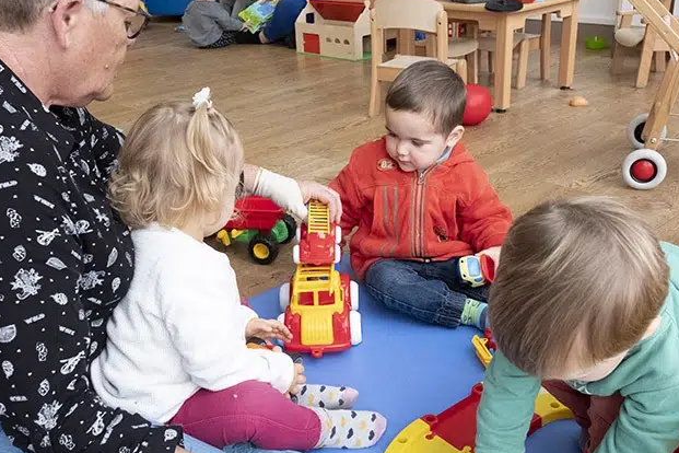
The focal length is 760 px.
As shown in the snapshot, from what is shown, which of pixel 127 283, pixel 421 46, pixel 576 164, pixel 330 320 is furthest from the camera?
pixel 421 46

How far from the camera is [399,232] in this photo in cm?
163

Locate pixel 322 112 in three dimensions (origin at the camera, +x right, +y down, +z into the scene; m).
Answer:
(-0.08, -0.50, 3.33)

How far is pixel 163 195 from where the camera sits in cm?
104

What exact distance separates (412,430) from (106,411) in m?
0.56

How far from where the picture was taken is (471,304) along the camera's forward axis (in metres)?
1.50

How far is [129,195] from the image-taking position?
105 centimetres

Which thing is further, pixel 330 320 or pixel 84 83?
pixel 330 320

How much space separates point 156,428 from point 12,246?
254mm

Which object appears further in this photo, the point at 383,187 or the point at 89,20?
the point at 383,187

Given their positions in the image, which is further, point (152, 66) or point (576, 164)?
point (152, 66)

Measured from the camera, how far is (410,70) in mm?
1568

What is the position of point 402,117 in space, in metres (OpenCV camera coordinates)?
(0.13, -0.22, 1.54)

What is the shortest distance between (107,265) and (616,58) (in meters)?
3.51

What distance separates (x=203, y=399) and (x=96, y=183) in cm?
34

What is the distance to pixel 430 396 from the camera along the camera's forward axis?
1.32 meters

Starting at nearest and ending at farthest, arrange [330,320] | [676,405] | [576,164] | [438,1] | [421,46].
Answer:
[676,405] < [330,320] < [576,164] < [438,1] < [421,46]

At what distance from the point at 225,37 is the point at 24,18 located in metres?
4.40

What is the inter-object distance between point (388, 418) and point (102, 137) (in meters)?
0.66

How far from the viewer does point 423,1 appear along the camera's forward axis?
3024mm

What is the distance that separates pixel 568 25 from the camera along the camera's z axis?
3467mm

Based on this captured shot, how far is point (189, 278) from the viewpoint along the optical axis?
1007 millimetres

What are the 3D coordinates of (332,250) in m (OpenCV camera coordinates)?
(-0.01, 0.05, 1.52)
